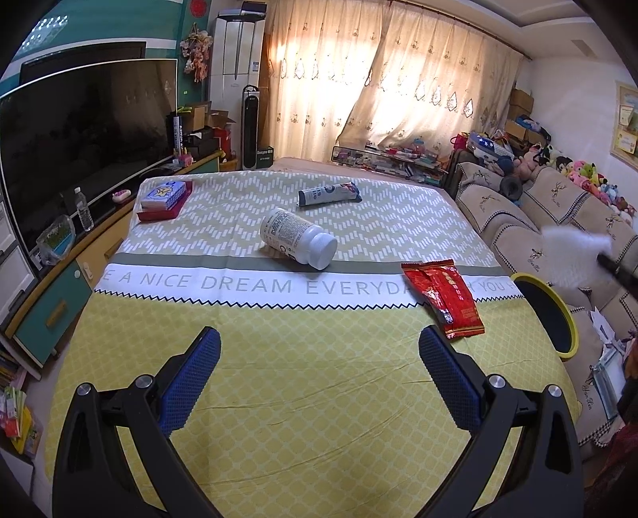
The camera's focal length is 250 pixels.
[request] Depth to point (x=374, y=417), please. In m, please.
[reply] About 0.155 meters.
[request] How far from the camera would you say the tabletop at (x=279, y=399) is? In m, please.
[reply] About 0.160 meters.
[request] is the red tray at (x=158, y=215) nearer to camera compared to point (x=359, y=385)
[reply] Nope.
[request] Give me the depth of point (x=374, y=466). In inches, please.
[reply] About 4.9 inches.
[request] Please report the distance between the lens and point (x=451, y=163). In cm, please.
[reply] About 221.5 centimeters.
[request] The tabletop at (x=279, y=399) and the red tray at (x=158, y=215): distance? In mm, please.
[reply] About 315 millimeters.
